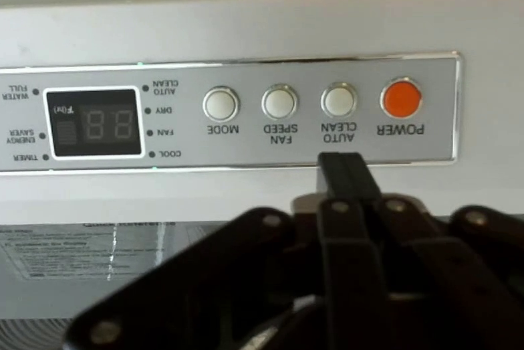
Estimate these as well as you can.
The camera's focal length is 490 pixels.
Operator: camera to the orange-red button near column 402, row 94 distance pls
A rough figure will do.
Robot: Estimated at 8 inches.
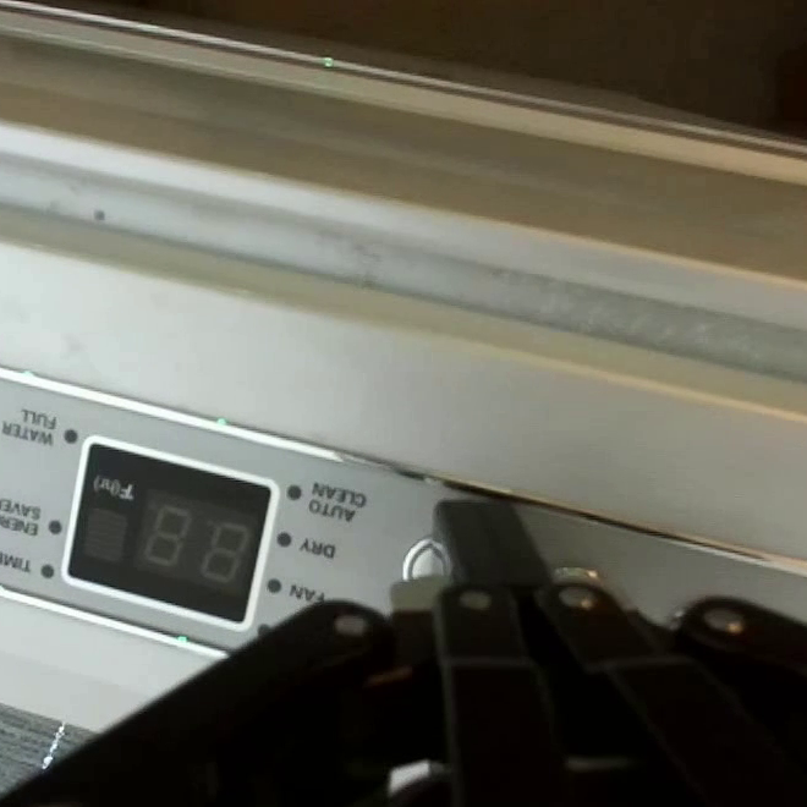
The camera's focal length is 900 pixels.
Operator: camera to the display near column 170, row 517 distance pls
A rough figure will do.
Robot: Estimated at 7 inches.
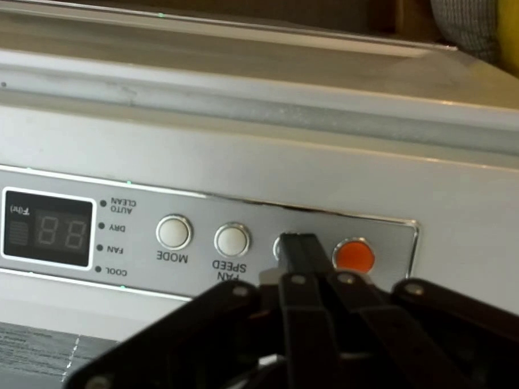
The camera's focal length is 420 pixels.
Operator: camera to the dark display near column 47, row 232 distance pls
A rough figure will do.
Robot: Estimated at 7 inches.
